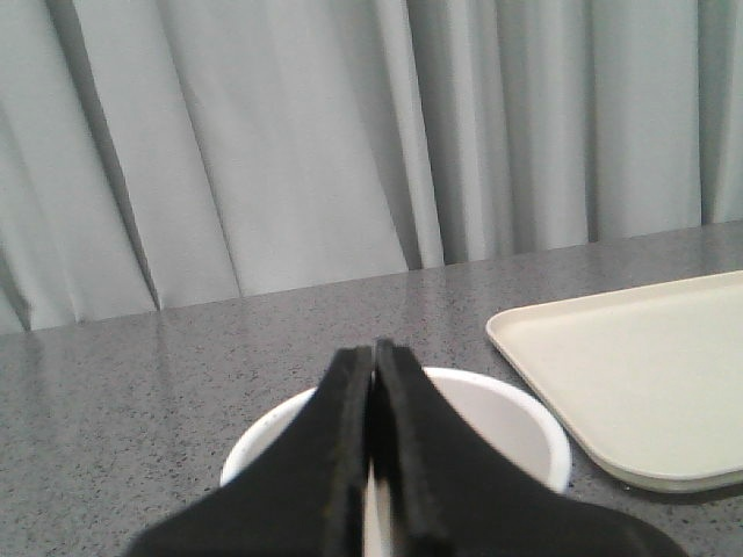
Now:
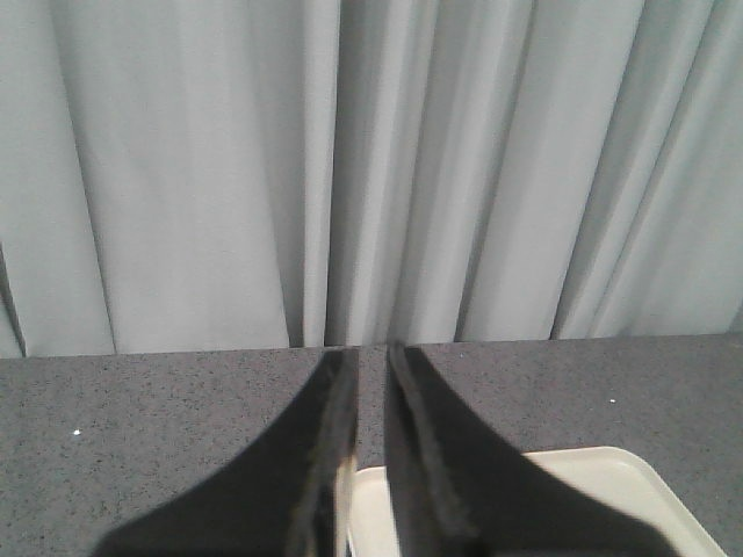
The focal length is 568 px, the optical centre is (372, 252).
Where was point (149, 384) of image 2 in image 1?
[275, 309]
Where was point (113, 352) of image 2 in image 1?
[238, 294]
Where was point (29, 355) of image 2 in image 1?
[163, 307]
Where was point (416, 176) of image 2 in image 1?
[504, 71]
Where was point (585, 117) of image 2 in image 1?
out of view
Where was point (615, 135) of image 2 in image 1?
out of view
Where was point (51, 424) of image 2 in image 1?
[186, 340]
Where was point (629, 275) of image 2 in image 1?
out of view
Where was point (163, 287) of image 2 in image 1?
[275, 222]
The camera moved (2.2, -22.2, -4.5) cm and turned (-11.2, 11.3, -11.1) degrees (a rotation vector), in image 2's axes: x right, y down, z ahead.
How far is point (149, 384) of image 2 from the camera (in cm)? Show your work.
Same point in image 1: (275, 309)
Lens distortion: small
With the camera's turn undone = (275, 309) rotated by (11.2, -11.3, 11.1) degrees = (155, 166)
Shift in y = 166 - 384 = -218 px
Pixels from centre = 166 - 252 = -86 px
Depth = (focal length * move down - pixels from centre * move ahead) / shift = (568 * (-22.2) - (-86) * (-4.5)) / (-218) = (-12609.6 - 387) / (-218) = -12996.6 / (-218) = 59.6 cm
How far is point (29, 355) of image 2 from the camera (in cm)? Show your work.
Same point in image 1: (163, 307)
Lens distortion: small
With the camera's turn undone = (163, 307) rotated by (11.2, -11.3, 11.1) degrees = (26, 138)
Shift in y = 138 - 355 = -217 px
Pixels from centre = 138 - 252 = -114 px
Depth = (focal length * move down - pixels from centre * move ahead) / shift = (568 * (-22.2) - (-114) * (-4.5)) / (-217) = (-12609.6 - 513) / (-217) = -13122.6 / (-217) = 60.5 cm
